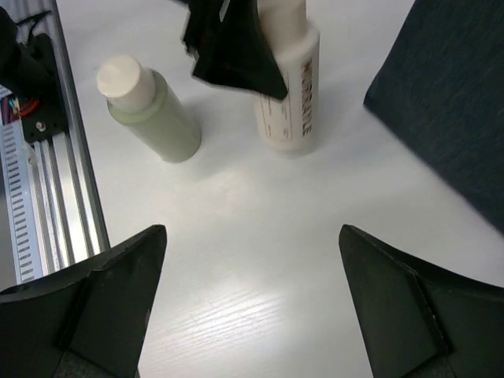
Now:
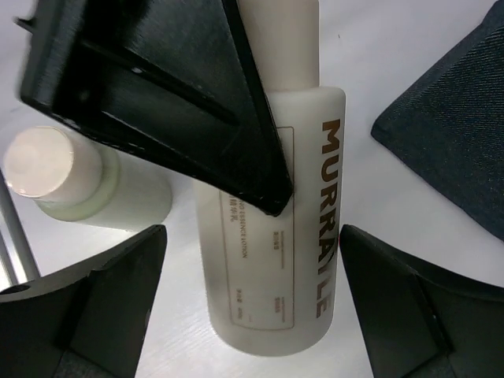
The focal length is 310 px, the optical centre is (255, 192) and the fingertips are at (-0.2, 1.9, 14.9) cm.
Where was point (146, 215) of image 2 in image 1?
[180, 146]
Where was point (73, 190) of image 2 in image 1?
[135, 99]
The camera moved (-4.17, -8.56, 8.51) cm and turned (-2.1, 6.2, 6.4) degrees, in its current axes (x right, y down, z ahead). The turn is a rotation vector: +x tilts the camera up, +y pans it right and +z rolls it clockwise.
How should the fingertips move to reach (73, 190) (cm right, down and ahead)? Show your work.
Same point in image 1: (135, 99)
Lens distortion: small
Corrected for the turn = (135, 99) rotated by (2.1, -6.2, -6.4) degrees = (82, 98)
Parallax in y = 98 - 190 = -92 px
Pixels from centre = 98 - 192 = -94 px
Depth = (focal length * move down - pixels from centre * move ahead) / parallax = (310 * (-8.56) - (-94) * 8.51) / (-92) = (-2653.6 - (-799.94)) / (-92) = -1853.66 / (-92) = 20.1 cm
Right of the camera = (x - centre x) * depth / focal length = (73 - 255) * 20.1 / 310 = -11.8 cm
Down from the camera = (y - centre y) * depth / focal length = (190 - 192) * 20.1 / 310 = -0.1 cm
From the fingertips = (right, down, depth) - fingertips = (-11.8, -0.1, 20.1) - (-0.2, 1.9, 14.9) = (-11.6, -2.0, 5.2) cm
Between the fingers? no
